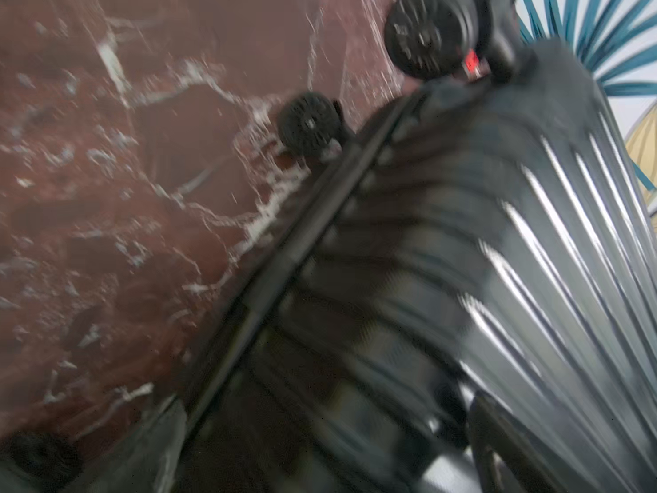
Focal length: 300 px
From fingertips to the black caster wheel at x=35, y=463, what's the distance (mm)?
238
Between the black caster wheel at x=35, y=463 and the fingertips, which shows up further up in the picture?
the fingertips
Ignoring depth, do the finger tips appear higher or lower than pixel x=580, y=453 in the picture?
higher
